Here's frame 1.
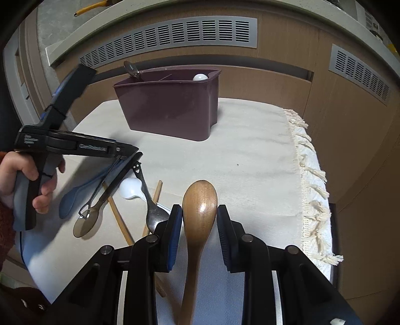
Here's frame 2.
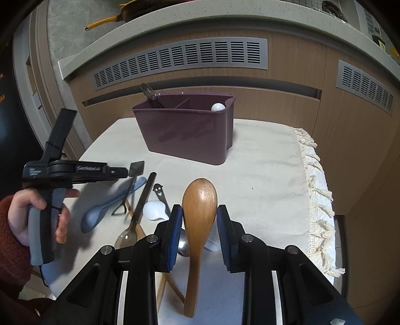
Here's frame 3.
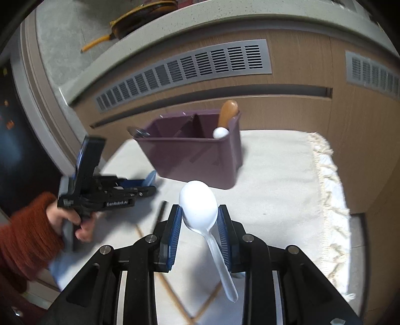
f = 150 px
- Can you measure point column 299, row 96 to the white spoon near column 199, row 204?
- 33.0 centimeters
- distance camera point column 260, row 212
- 20.9 centimeters
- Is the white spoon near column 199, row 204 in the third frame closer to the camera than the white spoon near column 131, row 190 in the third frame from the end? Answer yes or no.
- yes
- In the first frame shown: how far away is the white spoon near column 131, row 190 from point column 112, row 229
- 5.9 centimeters
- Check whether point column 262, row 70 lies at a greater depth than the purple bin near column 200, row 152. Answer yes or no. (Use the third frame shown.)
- yes
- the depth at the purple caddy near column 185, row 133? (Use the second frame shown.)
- 24.9 centimeters
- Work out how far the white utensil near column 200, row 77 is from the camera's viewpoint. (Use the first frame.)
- 17.9 centimeters
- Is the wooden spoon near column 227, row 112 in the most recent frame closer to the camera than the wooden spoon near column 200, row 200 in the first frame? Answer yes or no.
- no
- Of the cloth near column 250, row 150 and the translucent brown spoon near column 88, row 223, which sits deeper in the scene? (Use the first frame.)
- the cloth
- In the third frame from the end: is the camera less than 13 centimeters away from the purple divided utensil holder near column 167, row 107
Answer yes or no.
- no
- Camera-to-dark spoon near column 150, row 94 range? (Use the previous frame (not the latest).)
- 29.1 centimeters
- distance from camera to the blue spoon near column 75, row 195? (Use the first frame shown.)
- 18.8 centimeters
